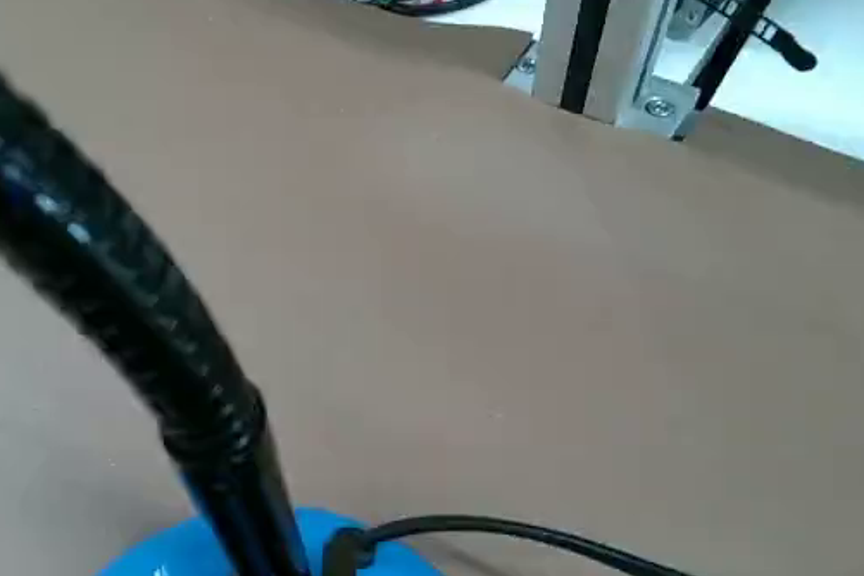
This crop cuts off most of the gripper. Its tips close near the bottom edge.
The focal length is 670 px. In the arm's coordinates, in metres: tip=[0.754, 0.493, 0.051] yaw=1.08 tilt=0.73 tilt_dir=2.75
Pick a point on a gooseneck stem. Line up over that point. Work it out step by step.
Gooseneck stem: pixel (80, 231)
Spot straight below the gripper: (301, 571)
Error right in the picture ≈ 0.001 m
Error up in the picture ≈ -0.008 m (measured parallel to the ground, though from here the point appears above the landing spot)
Picture right, in the arm's axes = (cos(yaw), sin(yaw)) = (cos(1.08), sin(1.08)) = (0.471, 0.882)
Picture up, in the arm's axes = (-sin(yaw), cos(yaw)) = (-0.882, 0.471)
Move = error right × picture right + error up × picture up = 0.001 × (0.471, 0.882) + (-0.008) × (-0.882, 0.471) = (0.008, -0.003) m
New position = tip + move = (0.754, 0.493) + (0.008, -0.003) = (0.762, 0.490) m
Length of the move = √(0.008² + (-0.003)²) = 0.009 m
Lined up before the move (within 0.02 m)? 0.009 < 0.02, so yes
